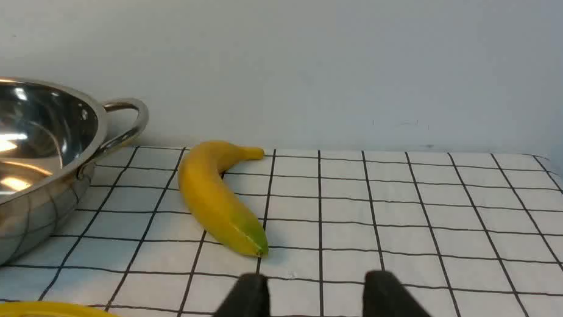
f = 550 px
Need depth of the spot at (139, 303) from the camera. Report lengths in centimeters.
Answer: 38.2
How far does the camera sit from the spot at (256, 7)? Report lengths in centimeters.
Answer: 52.8
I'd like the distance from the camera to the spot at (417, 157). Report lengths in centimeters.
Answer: 58.3
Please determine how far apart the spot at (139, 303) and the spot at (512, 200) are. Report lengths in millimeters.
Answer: 342
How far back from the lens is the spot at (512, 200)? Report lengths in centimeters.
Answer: 50.8
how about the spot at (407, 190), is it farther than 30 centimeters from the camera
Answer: Yes
